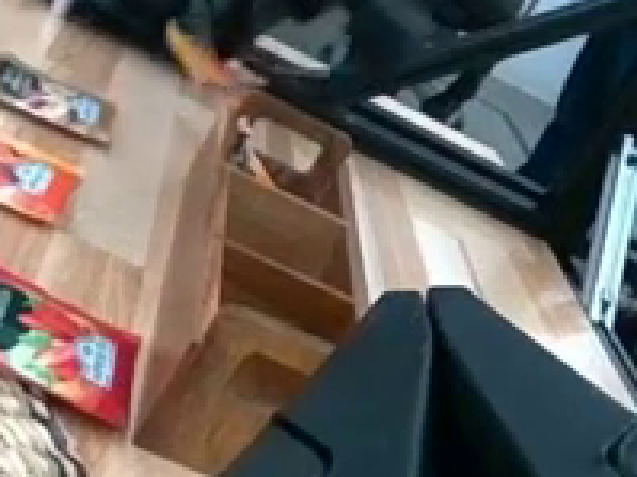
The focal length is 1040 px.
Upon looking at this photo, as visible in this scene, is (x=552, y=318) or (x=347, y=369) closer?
(x=347, y=369)

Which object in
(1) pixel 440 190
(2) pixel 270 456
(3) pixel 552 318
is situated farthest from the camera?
(1) pixel 440 190

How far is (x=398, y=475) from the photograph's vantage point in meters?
0.067

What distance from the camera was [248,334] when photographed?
0.370 metres

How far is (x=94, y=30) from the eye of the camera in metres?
0.712

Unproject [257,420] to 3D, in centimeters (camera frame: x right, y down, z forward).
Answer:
(-2.2, 6.5, 38.0)

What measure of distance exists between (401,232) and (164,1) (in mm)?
234

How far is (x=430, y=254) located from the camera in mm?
681

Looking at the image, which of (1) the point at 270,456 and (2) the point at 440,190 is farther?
(2) the point at 440,190

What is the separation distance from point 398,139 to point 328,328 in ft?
1.295

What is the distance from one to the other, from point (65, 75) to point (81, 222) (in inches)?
6.45

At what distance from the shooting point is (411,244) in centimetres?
67.8

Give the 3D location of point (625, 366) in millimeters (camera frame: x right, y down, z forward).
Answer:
(203, 84, 689)

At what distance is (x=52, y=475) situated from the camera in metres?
0.340

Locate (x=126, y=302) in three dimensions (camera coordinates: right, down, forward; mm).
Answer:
(-82, 27, 450)

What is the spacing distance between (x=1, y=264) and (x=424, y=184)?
434 millimetres

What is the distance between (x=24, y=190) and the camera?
0.482 m

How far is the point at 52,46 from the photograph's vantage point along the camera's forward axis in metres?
0.652

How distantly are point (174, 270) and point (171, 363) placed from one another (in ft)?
0.290

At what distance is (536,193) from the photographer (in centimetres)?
84.8

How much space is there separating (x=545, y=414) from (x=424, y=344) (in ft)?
0.056

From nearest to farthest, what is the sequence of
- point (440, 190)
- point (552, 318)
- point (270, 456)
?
point (270, 456)
point (552, 318)
point (440, 190)
